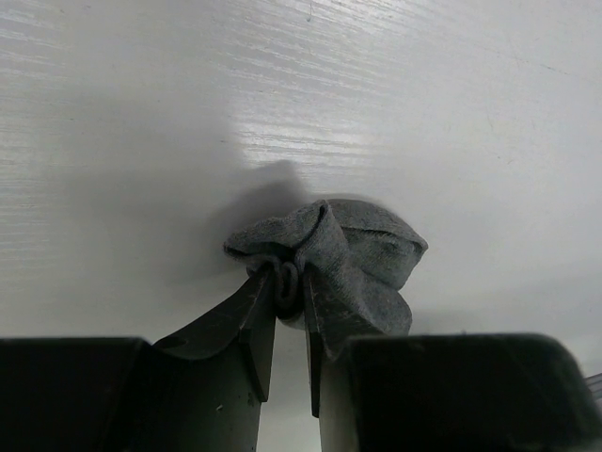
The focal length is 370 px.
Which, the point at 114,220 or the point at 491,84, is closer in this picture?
the point at 114,220

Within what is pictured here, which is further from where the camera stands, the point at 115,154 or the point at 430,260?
the point at 430,260

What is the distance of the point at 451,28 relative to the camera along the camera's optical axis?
130 mm

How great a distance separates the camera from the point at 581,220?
241mm

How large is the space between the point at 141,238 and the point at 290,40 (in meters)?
0.083

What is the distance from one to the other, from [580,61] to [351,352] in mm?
193

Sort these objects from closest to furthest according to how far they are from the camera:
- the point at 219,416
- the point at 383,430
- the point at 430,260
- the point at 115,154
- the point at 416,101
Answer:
the point at 383,430 → the point at 219,416 → the point at 115,154 → the point at 416,101 → the point at 430,260

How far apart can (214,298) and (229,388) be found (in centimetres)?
10.0

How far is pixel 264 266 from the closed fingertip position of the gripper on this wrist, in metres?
0.014

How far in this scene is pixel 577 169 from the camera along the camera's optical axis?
206 mm

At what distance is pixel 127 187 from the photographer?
118mm

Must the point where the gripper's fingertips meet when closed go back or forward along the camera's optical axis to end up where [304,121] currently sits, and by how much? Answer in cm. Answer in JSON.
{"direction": "back", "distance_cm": 2.1}

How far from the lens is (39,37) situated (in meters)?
0.090

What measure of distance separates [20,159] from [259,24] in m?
0.078

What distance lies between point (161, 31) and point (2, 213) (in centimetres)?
7.1

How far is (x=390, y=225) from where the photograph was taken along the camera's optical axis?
6.31 inches

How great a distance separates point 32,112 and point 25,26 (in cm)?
2.1

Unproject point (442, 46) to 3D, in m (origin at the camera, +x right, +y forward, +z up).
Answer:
(0.050, 0.132, 0.067)

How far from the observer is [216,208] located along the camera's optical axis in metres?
0.135

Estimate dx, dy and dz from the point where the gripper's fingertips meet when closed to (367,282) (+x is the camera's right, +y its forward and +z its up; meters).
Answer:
(0.034, 0.015, -0.007)

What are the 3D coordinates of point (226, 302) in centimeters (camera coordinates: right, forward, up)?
(-2.1, 10.1, -2.0)

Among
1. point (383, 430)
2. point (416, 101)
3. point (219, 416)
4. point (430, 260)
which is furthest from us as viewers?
point (430, 260)

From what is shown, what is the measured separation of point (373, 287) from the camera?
167 millimetres

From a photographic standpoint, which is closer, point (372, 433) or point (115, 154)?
point (372, 433)

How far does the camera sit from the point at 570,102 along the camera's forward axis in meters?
0.174

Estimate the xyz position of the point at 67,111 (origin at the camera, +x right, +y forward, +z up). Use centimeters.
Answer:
(-6.5, 10.0, 3.3)

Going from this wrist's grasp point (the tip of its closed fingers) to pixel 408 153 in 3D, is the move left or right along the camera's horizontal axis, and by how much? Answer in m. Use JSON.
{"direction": "right", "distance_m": 0.050}
